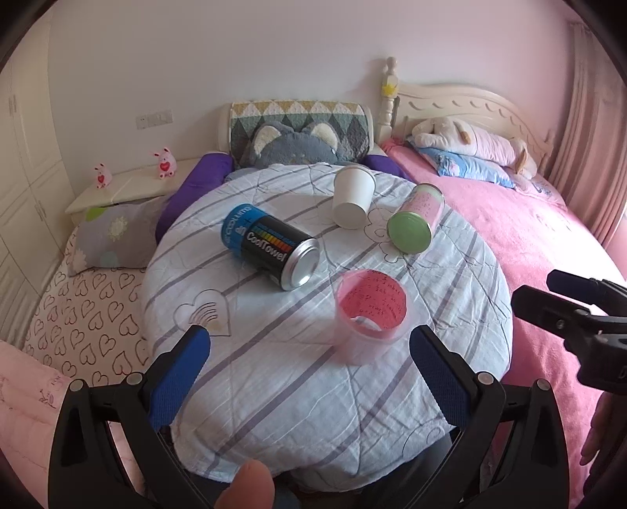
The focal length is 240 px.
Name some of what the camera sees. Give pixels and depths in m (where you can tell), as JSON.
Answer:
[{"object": "striped cloth", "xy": [274, 383], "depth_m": 0.192}, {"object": "heart-print bed", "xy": [90, 313]}, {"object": "pink translucent cup", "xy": [368, 317], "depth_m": 0.215}, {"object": "pink bed", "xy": [549, 242]}, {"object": "white paper cup", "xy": [353, 197], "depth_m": 0.340}]

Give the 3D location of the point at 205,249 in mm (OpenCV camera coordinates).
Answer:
(-142, -12, 316)

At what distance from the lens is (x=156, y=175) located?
1.088 m

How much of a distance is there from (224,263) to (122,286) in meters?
0.808

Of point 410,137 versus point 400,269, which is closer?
point 400,269

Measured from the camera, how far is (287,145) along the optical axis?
3.041 feet

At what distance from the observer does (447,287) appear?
279 millimetres

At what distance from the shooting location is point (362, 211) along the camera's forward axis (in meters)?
0.337

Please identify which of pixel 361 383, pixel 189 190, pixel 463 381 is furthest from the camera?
pixel 189 190

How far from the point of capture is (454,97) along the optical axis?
101.1 centimetres

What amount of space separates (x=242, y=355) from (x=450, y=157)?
1.253 meters

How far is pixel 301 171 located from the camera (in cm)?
51.1

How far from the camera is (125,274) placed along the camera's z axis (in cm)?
81.0

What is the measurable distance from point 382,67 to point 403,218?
120.5 cm

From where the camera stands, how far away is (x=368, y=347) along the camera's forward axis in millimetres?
183

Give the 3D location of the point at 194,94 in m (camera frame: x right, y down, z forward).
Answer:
(-0.612, -0.885, 0.980)

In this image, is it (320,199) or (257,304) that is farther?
(320,199)

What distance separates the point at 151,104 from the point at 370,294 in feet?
4.965
